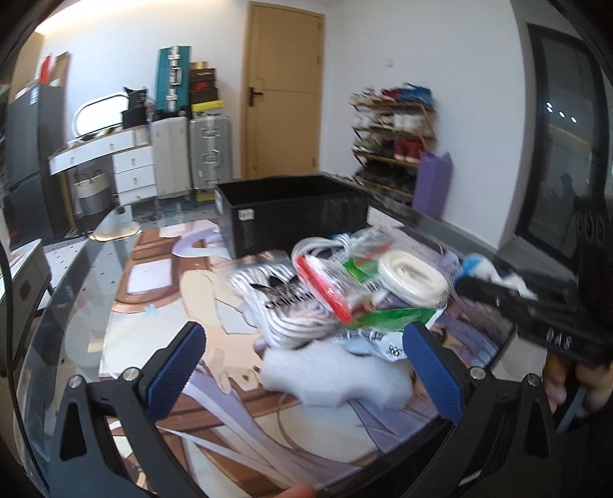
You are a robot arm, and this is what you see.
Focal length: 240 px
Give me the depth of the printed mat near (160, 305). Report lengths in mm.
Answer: Estimated at 191 mm.
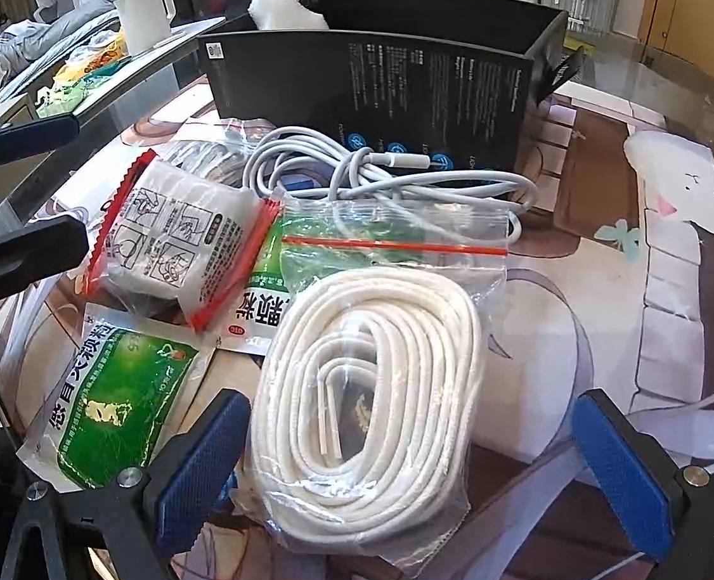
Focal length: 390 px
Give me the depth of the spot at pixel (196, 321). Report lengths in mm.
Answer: Estimated at 134 mm.
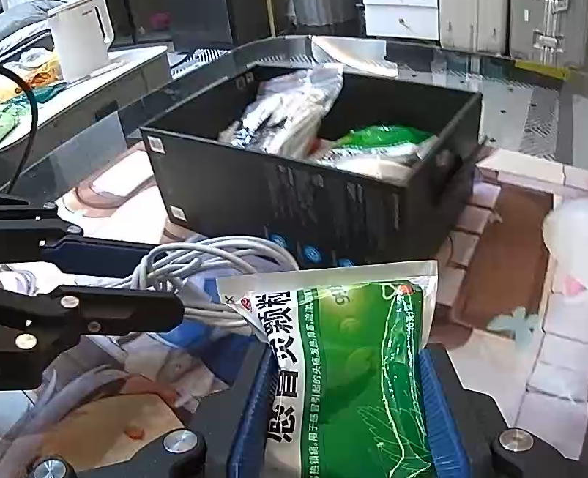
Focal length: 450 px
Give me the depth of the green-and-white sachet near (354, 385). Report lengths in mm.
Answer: Estimated at 112 mm.
